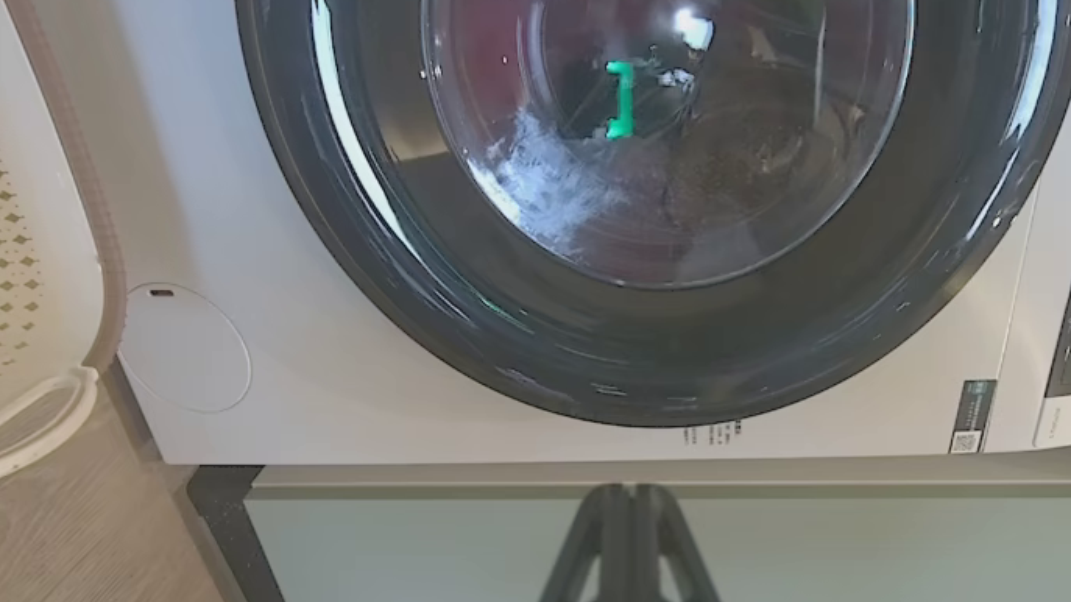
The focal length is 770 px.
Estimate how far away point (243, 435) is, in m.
0.643
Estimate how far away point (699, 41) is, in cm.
48.6
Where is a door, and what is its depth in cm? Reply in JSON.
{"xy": [655, 361], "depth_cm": 54.2}
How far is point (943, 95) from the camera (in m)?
0.476
